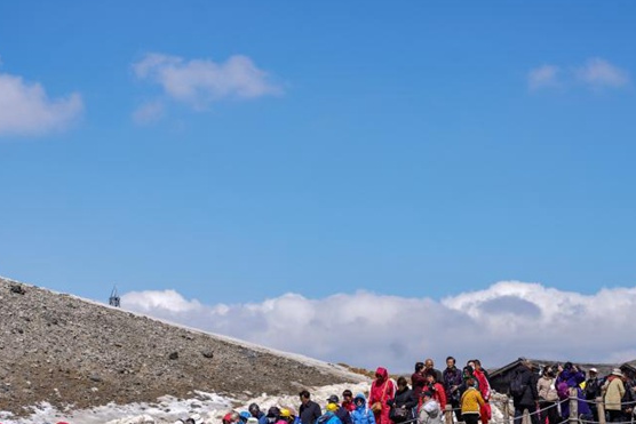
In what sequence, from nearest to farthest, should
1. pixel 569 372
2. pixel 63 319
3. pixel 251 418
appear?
pixel 251 418 < pixel 569 372 < pixel 63 319

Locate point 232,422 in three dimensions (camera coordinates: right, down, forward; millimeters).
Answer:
(-1715, 4237, 23672)

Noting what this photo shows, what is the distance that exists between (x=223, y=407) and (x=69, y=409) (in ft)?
24.0

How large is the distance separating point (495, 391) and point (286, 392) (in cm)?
1168

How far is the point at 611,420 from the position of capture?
91.3ft

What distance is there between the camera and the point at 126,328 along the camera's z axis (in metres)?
60.7

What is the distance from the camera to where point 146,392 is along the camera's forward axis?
1975 inches

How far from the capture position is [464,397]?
2501 cm

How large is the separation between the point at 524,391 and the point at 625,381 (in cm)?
242

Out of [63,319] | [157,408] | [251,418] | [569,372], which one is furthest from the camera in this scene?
[63,319]

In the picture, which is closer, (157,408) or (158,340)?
(157,408)

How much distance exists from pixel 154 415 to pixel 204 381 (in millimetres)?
7030

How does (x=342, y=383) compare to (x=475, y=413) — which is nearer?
(x=475, y=413)

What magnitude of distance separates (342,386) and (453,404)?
3051 cm

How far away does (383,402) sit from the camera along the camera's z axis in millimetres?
25938

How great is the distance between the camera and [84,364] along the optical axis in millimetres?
52414

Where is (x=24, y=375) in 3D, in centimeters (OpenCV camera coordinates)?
(-1227, 685, 4878)

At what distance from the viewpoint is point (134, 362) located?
179ft

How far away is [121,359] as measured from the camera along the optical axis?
54552 millimetres

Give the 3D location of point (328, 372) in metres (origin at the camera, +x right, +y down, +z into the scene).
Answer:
(0.57, 8.55, 63.05)

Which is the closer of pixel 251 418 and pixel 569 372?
pixel 251 418

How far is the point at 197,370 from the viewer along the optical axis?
55.8 meters

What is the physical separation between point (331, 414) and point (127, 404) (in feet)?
86.1
